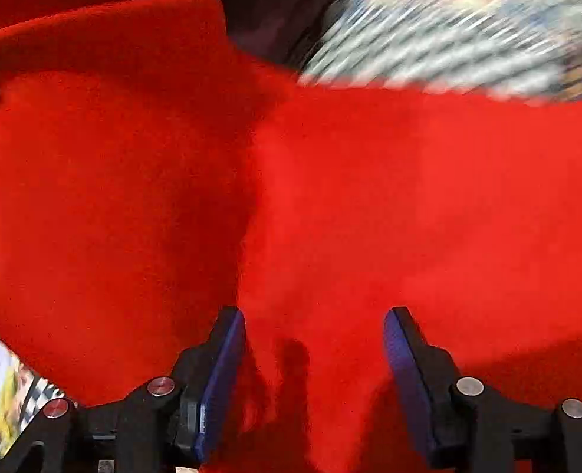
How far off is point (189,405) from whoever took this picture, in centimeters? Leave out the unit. 7.4
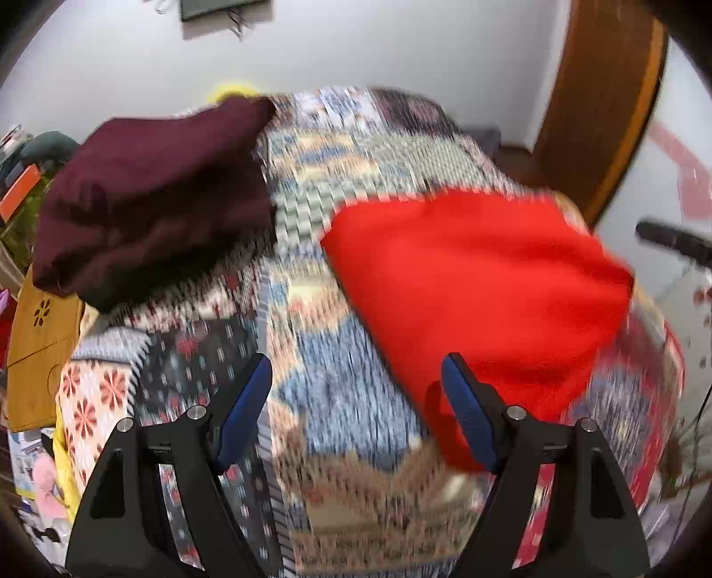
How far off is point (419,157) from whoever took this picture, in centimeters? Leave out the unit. 46.8
